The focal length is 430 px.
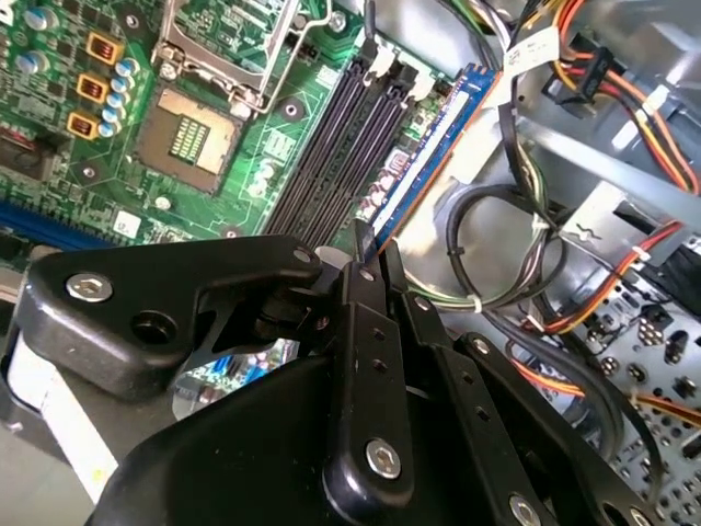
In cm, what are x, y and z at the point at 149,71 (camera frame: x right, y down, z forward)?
(-9.0, -8.6, 19.4)

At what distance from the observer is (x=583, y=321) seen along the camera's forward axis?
0.920 ft

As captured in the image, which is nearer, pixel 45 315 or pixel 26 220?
pixel 45 315

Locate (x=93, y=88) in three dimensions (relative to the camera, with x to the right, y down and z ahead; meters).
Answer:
(-0.113, -0.077, 0.190)

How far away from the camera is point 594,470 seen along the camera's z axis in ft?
0.276

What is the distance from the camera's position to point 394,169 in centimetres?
21.7

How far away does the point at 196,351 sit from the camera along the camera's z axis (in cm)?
8.9

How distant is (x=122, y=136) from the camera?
207mm

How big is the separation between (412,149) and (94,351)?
7.21 inches

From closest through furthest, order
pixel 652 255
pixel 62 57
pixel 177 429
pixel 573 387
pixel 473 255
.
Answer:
pixel 177 429 < pixel 62 57 < pixel 652 255 < pixel 573 387 < pixel 473 255

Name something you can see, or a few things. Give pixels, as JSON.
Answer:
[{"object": "ram", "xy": [422, 153]}]

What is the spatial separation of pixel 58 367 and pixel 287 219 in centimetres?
16.7

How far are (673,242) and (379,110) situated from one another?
0.508 feet

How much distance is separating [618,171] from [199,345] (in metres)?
0.131

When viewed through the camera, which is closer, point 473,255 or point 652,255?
point 652,255

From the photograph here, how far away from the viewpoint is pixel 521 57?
0.172 m

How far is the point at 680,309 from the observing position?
9.27 inches

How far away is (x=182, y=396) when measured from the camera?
28.0cm
